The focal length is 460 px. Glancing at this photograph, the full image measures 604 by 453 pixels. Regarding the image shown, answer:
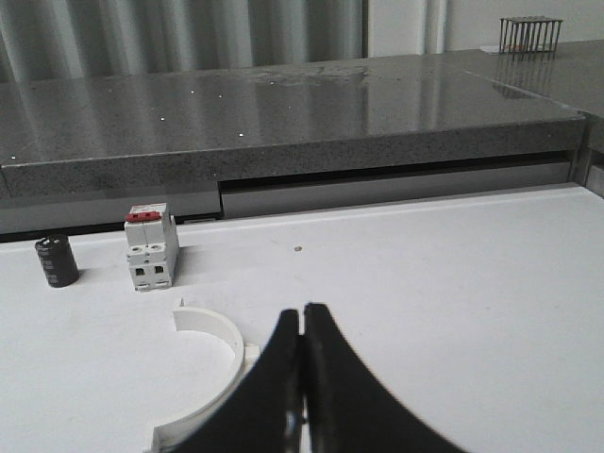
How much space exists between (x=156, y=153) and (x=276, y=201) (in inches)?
6.12

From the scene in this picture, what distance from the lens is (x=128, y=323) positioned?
0.415 m

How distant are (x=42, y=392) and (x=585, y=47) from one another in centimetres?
123.0

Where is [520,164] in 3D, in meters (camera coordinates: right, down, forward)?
(0.289, -0.066, 0.612)

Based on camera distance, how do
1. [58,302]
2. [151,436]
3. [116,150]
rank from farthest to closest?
[116,150]
[58,302]
[151,436]

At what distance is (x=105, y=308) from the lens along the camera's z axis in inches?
17.19

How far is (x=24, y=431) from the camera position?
1.039 feet

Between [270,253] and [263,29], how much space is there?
71.1 cm

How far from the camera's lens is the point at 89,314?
0.429 meters

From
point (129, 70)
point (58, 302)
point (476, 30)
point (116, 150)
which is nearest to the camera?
point (58, 302)

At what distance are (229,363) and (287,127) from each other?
329mm

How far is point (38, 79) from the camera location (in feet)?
3.408

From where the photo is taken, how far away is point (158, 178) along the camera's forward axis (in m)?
0.540

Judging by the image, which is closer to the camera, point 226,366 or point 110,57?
point 226,366

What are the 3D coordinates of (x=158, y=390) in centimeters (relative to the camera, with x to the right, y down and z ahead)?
(-10.4, 12.9, 34.4)

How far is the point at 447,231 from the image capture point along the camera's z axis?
53.2cm

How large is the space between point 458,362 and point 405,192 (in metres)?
0.291

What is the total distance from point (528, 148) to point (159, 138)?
1.502ft

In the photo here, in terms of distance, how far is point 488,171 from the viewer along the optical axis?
1.992ft

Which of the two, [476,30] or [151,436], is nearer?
[151,436]

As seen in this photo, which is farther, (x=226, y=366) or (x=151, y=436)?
(x=226, y=366)

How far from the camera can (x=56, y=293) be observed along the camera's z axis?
18.15 inches

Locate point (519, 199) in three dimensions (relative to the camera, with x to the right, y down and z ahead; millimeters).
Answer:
(280, -20, 595)
